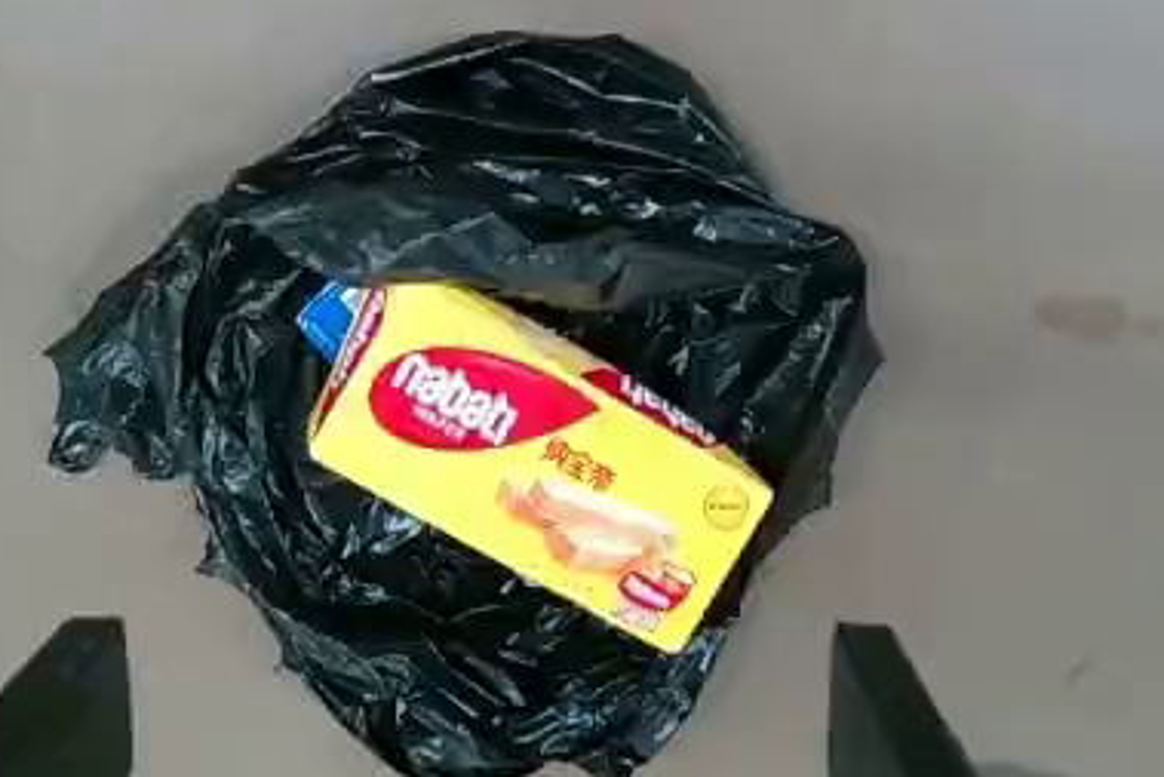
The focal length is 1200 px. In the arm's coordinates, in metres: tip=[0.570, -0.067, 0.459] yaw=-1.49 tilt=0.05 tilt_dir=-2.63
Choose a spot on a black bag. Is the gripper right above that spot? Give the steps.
Black bag: pixel (560, 176)
Spot straight below the gripper: (525, 243)
Error right in the image: about 0.015 m
Error up in the image: about 0.018 m
Image right, in the arm's axes = (cos(yaw), sin(yaw)) = (cos(-1.49), sin(-1.49)) = (0.081, -0.997)
Image up, in the arm's axes = (-sin(yaw), cos(yaw)) = (0.997, 0.081)
Move = error right * image right + error up * image up = 0.015 * (0.081, -0.997) + 0.018 * (0.997, 0.081) = (0.019, -0.013) m
Target = tip + move = (0.570, -0.067) + (0.019, -0.013) = (0.589, -0.080) m
Length of the move = sqrt(0.019^2 + (-0.013)^2) = 0.023 m
Lined up (within 0.02 m)? 0.023 >= 0.02, so no
